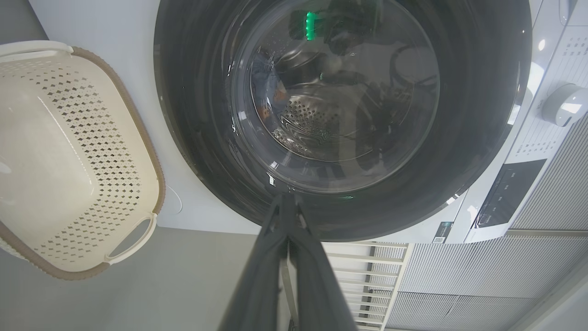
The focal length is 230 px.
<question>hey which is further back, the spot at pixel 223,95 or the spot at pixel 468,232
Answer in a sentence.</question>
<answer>Of the spot at pixel 223,95 and the spot at pixel 468,232, the camera is farther from the spot at pixel 468,232.</answer>
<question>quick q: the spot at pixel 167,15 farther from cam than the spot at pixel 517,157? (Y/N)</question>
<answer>N</answer>
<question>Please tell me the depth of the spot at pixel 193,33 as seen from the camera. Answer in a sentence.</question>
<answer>The image puts the spot at pixel 193,33 at a depth of 273 mm.</answer>
